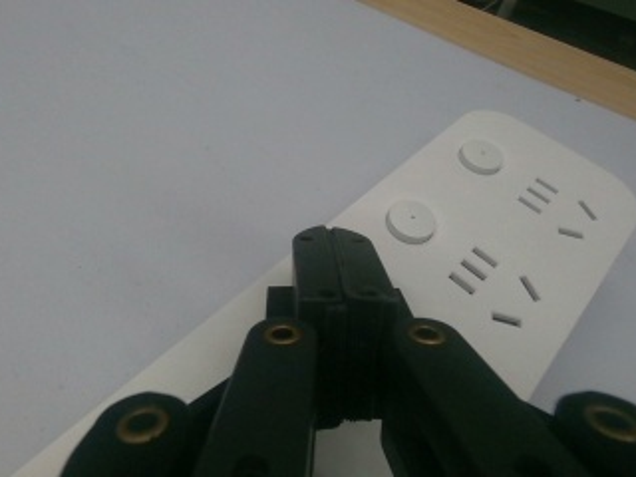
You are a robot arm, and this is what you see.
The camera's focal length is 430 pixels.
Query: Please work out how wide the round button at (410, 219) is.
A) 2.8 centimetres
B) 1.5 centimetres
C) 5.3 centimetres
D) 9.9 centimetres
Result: B
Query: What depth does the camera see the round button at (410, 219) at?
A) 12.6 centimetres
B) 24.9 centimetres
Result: A
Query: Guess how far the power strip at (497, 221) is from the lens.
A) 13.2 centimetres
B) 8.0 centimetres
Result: A
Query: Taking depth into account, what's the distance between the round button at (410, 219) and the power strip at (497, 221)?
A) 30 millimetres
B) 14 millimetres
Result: A
